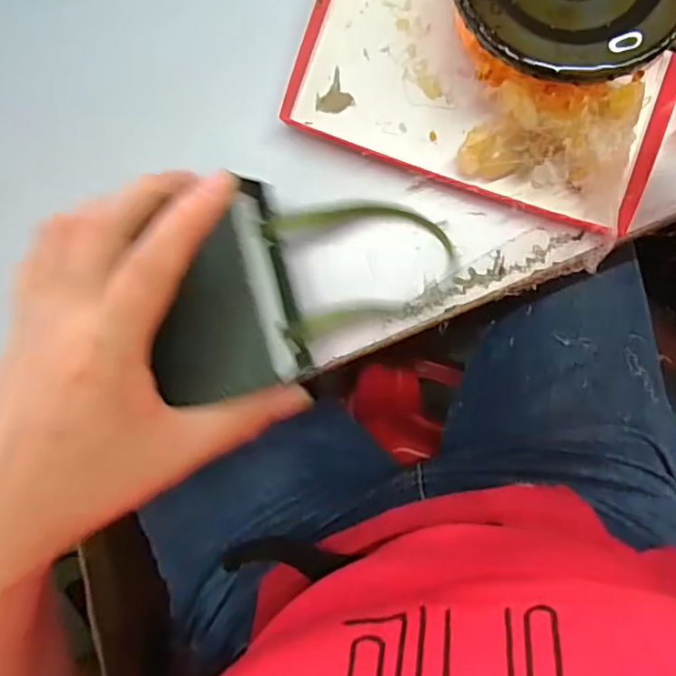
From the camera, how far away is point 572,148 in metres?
0.268

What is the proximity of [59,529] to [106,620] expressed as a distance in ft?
1.284

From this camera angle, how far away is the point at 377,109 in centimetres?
31.8

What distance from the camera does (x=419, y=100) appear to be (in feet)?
1.033

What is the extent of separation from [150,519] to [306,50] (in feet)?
1.278

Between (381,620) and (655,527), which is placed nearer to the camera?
(381,620)

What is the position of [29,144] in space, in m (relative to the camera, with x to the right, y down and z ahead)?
(-0.226, -0.149, 0.471)

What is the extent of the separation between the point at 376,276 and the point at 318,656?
0.160m

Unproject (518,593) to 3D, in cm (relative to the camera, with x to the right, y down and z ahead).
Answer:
(7.7, 10.1, 27.2)

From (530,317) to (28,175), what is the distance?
0.409 m

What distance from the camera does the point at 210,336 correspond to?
27.2 cm

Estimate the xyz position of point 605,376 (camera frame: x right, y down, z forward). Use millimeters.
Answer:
(212, 28, 471)

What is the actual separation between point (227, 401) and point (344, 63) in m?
0.185

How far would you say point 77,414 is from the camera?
0.824 feet

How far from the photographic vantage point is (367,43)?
1.027 feet

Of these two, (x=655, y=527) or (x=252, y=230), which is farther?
(x=655, y=527)

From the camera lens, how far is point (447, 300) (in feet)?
1.076

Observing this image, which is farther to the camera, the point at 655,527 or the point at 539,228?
the point at 655,527

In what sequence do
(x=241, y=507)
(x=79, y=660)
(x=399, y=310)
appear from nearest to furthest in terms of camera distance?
(x=399, y=310), (x=241, y=507), (x=79, y=660)

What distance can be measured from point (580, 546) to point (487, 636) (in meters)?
0.141

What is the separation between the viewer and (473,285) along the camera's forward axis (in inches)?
12.85

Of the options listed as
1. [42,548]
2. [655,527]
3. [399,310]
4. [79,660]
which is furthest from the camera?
[79,660]

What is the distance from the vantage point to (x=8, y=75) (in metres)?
0.441
